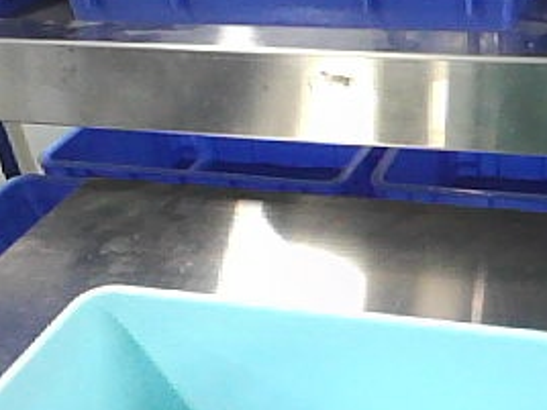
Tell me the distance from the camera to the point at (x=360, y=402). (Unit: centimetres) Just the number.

38

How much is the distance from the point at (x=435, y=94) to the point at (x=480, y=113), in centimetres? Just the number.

3

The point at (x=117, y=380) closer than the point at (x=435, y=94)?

yes

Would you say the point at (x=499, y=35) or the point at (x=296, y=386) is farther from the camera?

point at (x=499, y=35)

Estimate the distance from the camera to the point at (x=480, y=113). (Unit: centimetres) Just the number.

55

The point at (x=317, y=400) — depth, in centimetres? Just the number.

39

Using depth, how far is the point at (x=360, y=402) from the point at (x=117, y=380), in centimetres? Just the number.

10

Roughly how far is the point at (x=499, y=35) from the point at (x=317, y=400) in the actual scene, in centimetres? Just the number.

28

